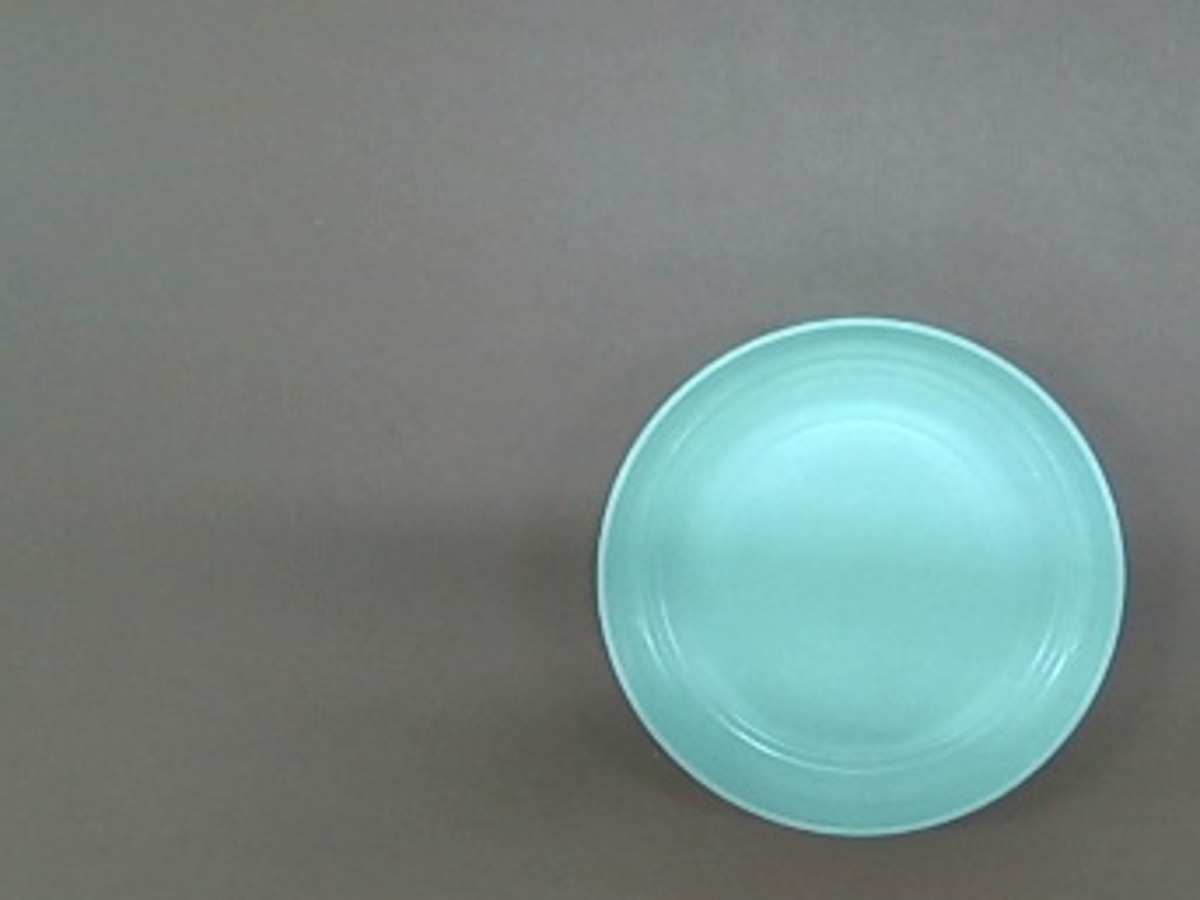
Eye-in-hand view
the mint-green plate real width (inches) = 8
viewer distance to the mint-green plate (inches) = 21
